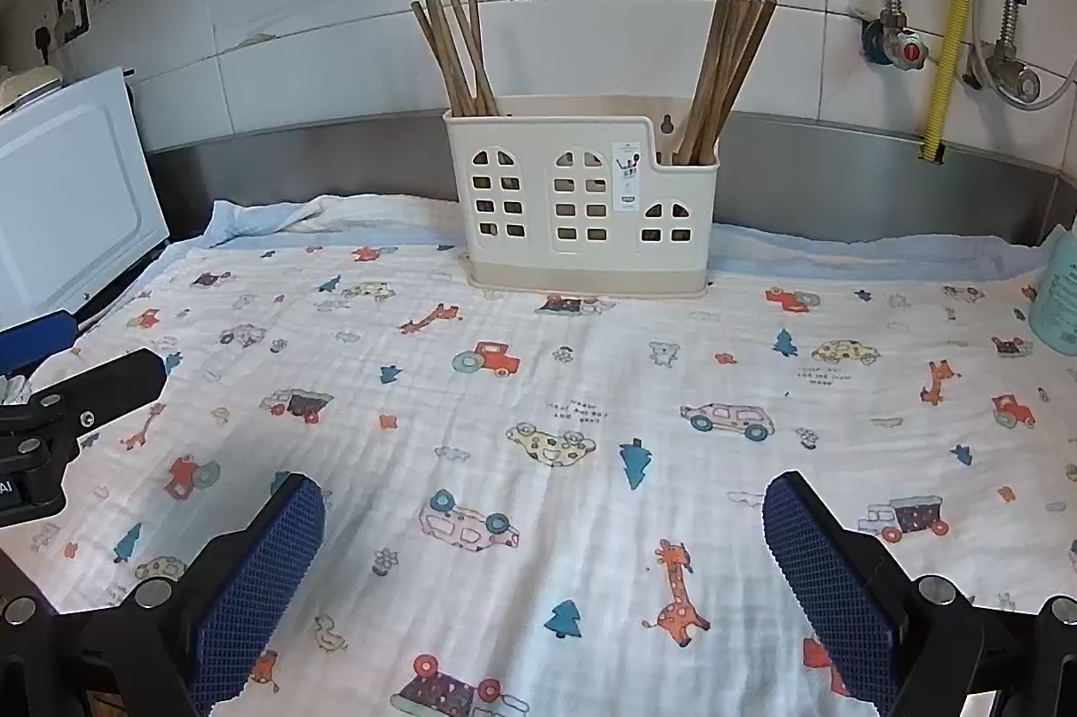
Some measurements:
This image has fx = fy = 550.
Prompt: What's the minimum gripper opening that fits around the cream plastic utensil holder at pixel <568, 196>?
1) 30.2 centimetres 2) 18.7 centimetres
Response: 2) 18.7 centimetres

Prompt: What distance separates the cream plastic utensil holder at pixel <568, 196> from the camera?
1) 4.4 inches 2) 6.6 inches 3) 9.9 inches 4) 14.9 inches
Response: 4) 14.9 inches

